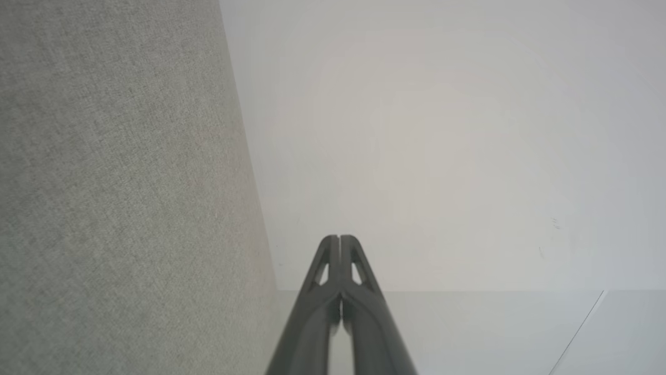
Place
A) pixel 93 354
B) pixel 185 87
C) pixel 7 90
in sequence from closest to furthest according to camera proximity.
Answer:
1. pixel 7 90
2. pixel 93 354
3. pixel 185 87

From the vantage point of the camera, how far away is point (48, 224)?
131 mm

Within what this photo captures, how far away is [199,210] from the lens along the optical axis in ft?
0.837

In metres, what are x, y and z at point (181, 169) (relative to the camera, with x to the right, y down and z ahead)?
(-0.114, -0.014, 0.231)

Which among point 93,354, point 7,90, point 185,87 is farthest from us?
point 185,87

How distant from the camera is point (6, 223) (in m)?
0.115

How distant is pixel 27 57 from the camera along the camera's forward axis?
0.122 m

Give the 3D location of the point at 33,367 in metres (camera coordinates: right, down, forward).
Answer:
(-0.128, 0.077, 0.125)

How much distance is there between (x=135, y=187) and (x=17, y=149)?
66 millimetres

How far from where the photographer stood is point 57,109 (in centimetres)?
13.6

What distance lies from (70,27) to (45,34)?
1.5 centimetres

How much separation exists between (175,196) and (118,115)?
0.069 meters

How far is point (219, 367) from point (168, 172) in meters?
0.199

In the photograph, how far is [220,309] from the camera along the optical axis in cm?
29.3

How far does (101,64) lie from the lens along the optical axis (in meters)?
0.160

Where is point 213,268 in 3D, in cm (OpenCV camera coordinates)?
(-10.9, 7.4, 27.9)

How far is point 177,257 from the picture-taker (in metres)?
0.222

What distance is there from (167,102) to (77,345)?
0.154 meters

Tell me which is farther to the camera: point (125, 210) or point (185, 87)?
point (185, 87)

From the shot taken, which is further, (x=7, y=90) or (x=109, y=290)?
(x=109, y=290)

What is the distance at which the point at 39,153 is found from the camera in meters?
0.127

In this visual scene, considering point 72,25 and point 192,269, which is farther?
point 192,269

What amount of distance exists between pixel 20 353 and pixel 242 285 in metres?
0.238
